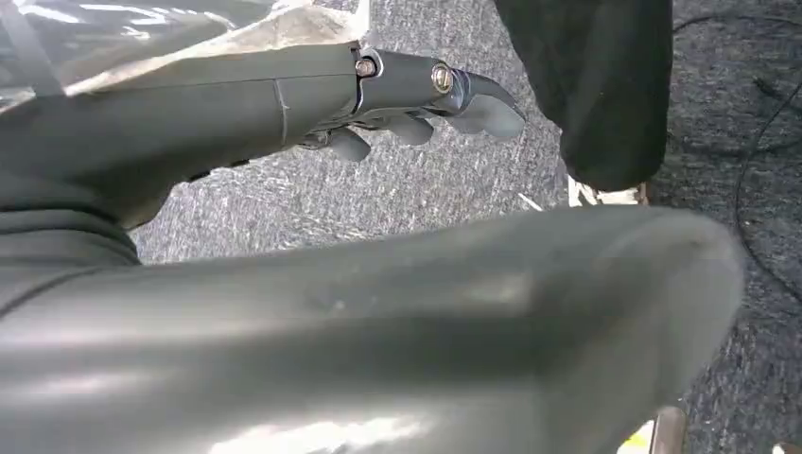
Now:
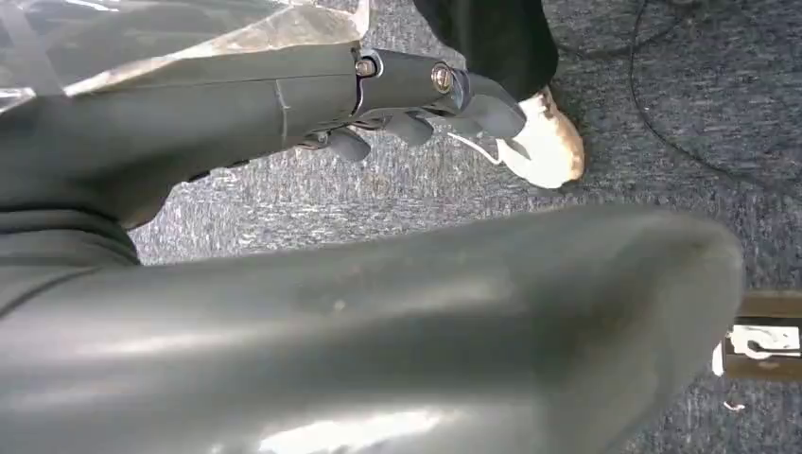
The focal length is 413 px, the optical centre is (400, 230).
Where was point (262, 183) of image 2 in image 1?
[314, 195]
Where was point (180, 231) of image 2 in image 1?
[223, 220]
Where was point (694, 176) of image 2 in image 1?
[786, 311]
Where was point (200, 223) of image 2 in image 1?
[244, 218]
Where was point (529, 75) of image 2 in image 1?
[632, 171]
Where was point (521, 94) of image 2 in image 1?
[618, 185]
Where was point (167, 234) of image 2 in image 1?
[209, 218]
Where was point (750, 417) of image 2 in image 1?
out of view
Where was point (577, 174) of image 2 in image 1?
hidden
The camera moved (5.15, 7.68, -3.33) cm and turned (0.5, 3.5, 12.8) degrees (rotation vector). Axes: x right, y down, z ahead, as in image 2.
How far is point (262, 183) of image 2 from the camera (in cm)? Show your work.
Match in image 1: (314, 195)
Lens distortion: small
Corrected for the turn = (314, 195) rotated by (-0.5, -3.5, -12.8) degrees = (282, 221)
Shift in y = 221 − 183 = 38 px
Pixels from centre = 221 − 230 = -9 px
Depth = (focal length × move down − pixels from centre × move ahead) / shift = (413 × 7.68 − (-9) × (-3.33)) / 38 = (3171.84 − 29.97) / 38 = 3141.87 / 38 = 82.7 cm
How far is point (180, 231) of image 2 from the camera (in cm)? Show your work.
Match in image 1: (223, 220)
Lens distortion: small
Corrected for the turn = (223, 220) rotated by (-0.5, -3.5, -12.8) degrees = (195, 267)
Shift in y = 267 − 231 = 36 px
Pixels from centre = 267 − 230 = 37 px
Depth = (focal length × move down − pixels from centre × move ahead) / shift = (413 × 7.68 − 37 × (-3.33)) / 36 = (3171.84 − (-123.21)) / 36 = 3295.05 / 36 = 91.5 cm
